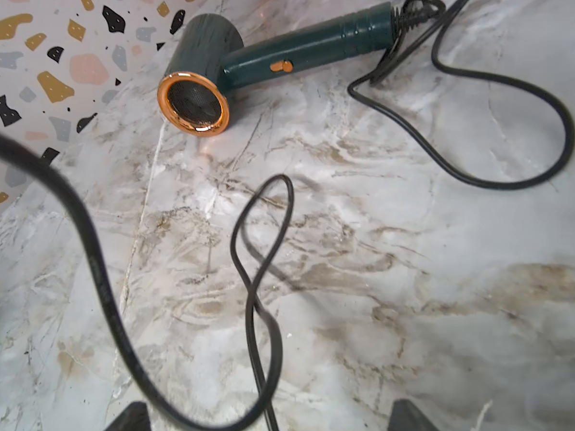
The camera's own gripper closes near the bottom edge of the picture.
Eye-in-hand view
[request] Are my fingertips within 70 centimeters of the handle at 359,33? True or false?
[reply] true
